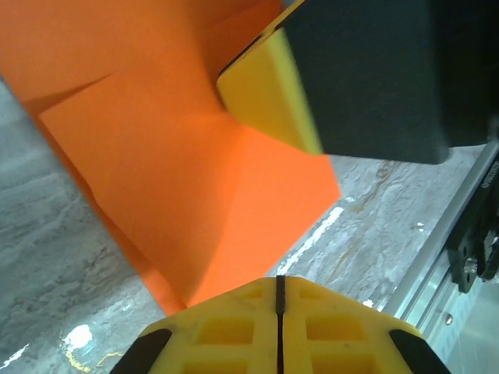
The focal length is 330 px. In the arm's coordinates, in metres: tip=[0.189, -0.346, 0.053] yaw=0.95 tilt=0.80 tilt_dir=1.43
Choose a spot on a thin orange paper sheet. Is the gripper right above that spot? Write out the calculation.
Thin orange paper sheet: pixel (113, 55)
Spot straight below the gripper: (210, 259)
Error right in the image ≈ -0.030 m
Error up in the image ≈ 0.067 m
Image right, in the arm's axes = (cos(yaw), sin(yaw)) = (cos(0.95), sin(0.95)) = (0.582, 0.813)
Image up, in the arm's axes = (-sin(yaw), cos(yaw)) = (-0.813, 0.582)
Move = error right × image right + error up × image up = -0.030 × (0.582, 0.813) + 0.067 × (-0.813, 0.582) = (-0.072, 0.015) m
Goal = tip + move = (0.189, -0.346) + (-0.072, 0.015) = (0.117, -0.331) m
Distance to move = √((-0.072)² + 0.015²) = 0.074 m
Lined up (within 0.02 m)? 0.074 ≥ 0.02, so no
